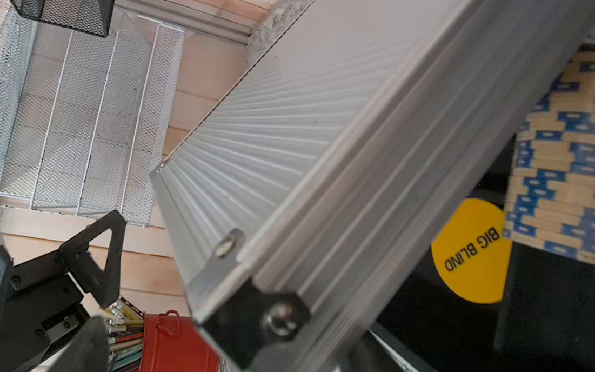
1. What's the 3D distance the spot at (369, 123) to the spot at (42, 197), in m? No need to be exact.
0.64m
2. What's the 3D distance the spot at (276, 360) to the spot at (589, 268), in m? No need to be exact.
0.15m
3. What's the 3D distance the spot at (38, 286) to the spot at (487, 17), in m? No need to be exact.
0.31m
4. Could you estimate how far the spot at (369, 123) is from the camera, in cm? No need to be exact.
8cm
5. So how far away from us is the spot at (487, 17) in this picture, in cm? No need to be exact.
9cm
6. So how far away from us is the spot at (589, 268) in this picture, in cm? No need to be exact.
17cm
